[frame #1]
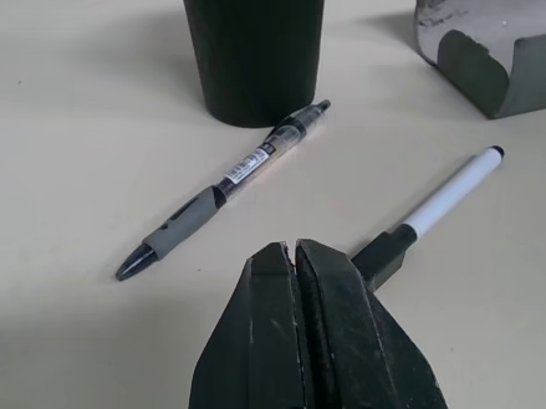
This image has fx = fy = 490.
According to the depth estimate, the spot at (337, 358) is 6 cm from the camera.
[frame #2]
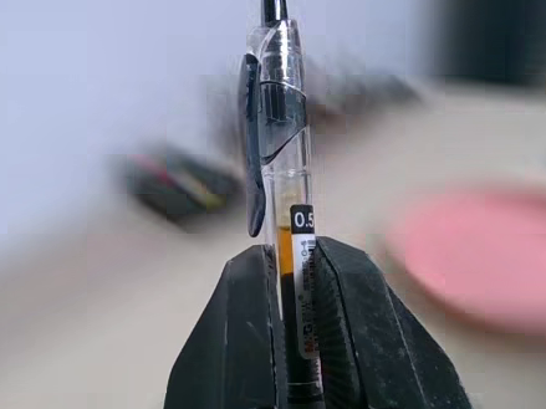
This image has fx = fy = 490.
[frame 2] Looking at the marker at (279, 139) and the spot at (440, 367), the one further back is the marker at (279, 139).
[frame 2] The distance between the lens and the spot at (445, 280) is 41 cm.
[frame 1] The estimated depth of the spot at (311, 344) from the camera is 7 cm.
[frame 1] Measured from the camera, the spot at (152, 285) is 18 cm away.
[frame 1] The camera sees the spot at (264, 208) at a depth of 21 cm.
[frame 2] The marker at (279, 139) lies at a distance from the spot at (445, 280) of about 35 cm.
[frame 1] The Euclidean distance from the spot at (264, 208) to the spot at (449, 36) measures 15 cm.
